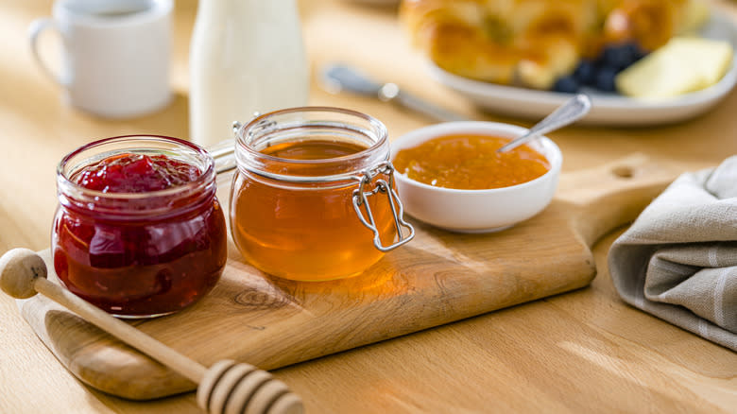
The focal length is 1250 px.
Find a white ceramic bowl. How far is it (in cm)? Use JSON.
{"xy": [476, 200], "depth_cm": 70.0}
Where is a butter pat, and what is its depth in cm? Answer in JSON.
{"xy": [677, 68], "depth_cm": 94.7}
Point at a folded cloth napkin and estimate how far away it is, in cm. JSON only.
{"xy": [686, 254], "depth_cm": 67.1}
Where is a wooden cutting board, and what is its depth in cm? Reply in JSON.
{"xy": [363, 298], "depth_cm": 66.3}
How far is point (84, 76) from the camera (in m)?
0.914
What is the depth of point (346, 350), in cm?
65.2
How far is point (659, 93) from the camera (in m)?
0.930
